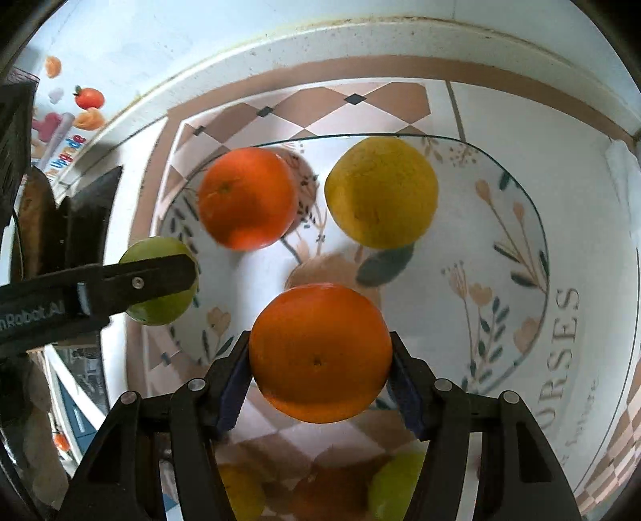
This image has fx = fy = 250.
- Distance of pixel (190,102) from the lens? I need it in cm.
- 22.4 cm
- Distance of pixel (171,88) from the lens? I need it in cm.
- 19.3 cm
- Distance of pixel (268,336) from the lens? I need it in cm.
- 8.9 cm
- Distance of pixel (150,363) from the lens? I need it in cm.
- 20.4 cm
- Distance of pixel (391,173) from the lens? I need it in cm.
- 9.7 cm
